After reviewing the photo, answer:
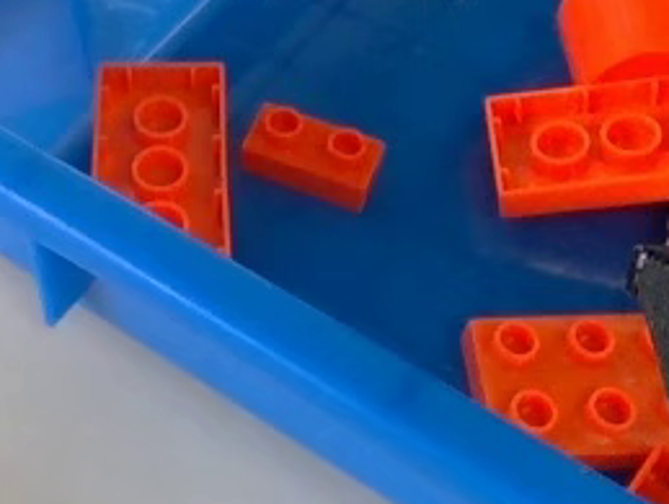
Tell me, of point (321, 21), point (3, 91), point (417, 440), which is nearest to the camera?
point (417, 440)

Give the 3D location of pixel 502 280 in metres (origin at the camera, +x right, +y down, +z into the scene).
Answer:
(0.035, 0.006, 0.223)

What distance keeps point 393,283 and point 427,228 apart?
0.02 meters

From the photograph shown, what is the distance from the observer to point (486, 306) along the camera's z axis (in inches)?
8.63

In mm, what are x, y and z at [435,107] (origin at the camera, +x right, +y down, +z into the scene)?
(23, -34, 248)

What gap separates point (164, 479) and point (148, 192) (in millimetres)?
57

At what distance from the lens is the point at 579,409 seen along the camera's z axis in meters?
0.20

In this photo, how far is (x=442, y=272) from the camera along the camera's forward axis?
22.2 centimetres

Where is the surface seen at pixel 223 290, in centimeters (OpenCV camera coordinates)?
(-1.7, 0.6, 15.1)

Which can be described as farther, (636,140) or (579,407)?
(636,140)

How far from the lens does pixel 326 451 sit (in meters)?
0.20

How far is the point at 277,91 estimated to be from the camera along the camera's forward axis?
9.61 inches

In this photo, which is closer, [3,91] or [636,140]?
[3,91]

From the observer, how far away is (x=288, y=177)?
22.5 centimetres

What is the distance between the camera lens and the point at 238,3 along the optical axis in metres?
0.26

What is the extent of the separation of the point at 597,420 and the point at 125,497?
0.291 feet

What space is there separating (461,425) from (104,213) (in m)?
0.06

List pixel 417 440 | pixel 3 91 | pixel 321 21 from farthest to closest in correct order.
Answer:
pixel 321 21, pixel 3 91, pixel 417 440

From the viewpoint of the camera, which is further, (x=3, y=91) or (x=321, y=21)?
(x=321, y=21)

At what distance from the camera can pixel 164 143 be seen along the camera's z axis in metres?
0.22

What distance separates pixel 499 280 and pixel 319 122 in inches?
2.05

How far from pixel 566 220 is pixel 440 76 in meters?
0.05

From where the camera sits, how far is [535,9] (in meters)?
0.27
